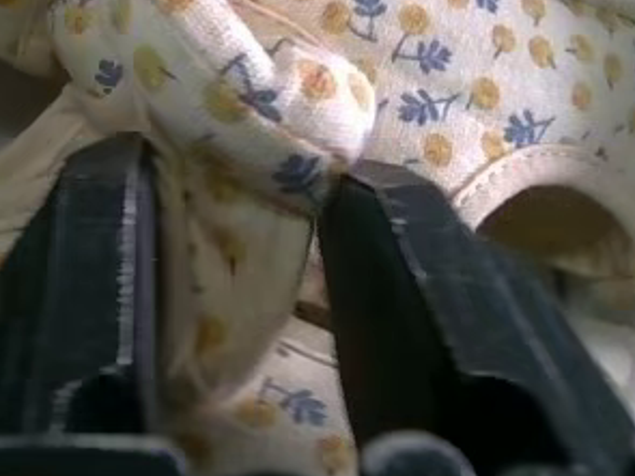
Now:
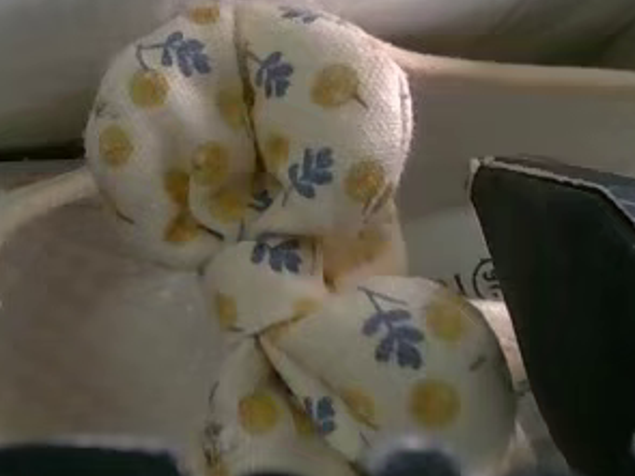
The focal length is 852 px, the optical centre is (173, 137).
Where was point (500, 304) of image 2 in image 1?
on the gripper
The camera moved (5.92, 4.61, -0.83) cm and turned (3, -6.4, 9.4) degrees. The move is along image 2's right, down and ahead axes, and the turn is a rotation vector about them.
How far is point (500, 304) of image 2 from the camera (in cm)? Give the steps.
Same point in image 1: it moves with the camera, so can't triangulate
Depth ≈ 10.4 cm
